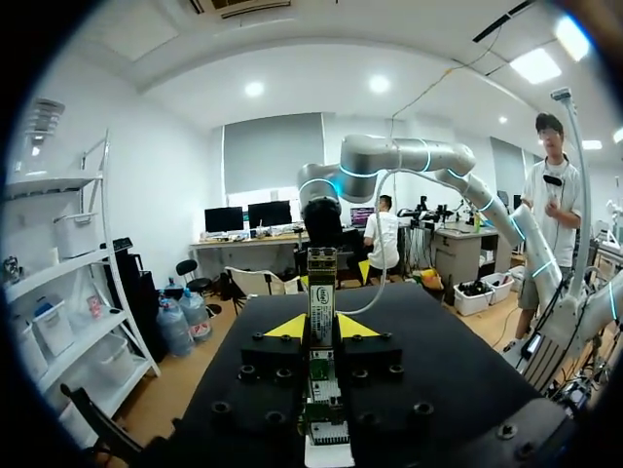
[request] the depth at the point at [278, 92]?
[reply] Roughly 2.10m
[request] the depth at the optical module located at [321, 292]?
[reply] Roughly 0.11m
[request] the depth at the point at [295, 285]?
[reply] Roughly 1.71m
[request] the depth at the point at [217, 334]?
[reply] Roughly 1.63m
